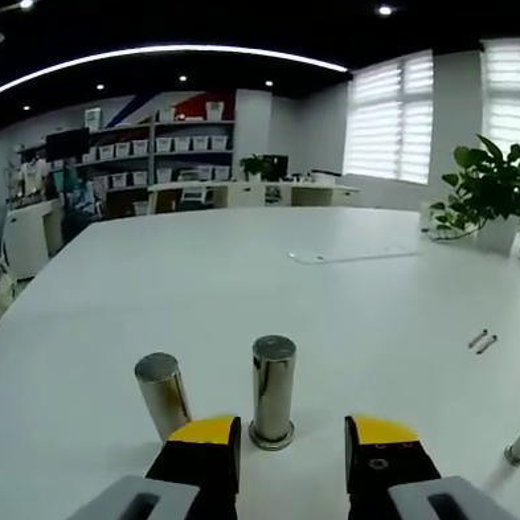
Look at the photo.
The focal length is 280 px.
**Sweeping the outer pin seen at (160, 393) away from the inner pin seen at (274, 388) means moving it which way in the image, left or right?**
left

**Suppose the robot is aiming for the inner pin seen at (274, 388) but is positioned above the outer pin seen at (160, 393) by mistake. To fix this, should it move left or right?**
right

